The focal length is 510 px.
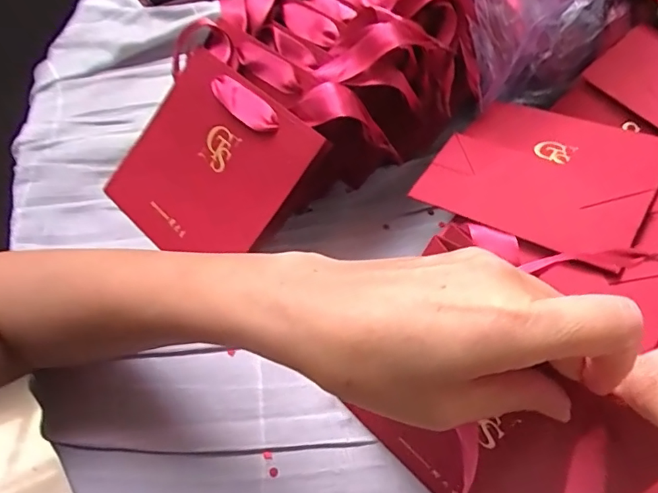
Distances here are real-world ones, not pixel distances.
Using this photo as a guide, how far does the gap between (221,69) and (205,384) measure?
0.219m

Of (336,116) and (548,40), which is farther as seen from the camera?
(548,40)

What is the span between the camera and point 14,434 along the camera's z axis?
1.087 metres

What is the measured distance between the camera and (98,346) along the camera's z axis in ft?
0.850

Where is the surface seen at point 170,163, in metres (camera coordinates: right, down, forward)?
(-0.120, -0.063, 0.388)

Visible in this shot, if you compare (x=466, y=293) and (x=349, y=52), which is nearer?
(x=466, y=293)

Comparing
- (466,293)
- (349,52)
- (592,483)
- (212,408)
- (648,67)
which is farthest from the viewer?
(648,67)

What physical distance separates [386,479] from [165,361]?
157mm

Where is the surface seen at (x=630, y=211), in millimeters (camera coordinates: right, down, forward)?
(189, -22, 322)

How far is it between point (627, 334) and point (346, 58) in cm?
26.8

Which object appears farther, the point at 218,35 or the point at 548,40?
the point at 548,40

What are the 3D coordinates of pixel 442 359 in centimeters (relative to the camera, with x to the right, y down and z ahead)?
(3.7, 3.7, 16.6)

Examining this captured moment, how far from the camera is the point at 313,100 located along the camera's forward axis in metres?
0.339

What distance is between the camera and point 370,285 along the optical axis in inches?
7.33

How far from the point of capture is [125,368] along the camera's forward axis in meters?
0.326

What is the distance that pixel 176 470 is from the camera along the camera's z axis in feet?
0.974

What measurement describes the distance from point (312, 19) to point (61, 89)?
0.828 ft

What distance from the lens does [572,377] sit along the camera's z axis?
195 mm

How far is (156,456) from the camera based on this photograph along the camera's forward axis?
30.0 centimetres

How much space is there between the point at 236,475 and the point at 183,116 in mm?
248

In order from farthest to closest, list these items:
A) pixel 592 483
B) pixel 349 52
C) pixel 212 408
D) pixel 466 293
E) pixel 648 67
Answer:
pixel 648 67 → pixel 349 52 → pixel 212 408 → pixel 592 483 → pixel 466 293

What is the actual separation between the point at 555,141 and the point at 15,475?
1217mm

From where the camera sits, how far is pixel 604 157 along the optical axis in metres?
0.363
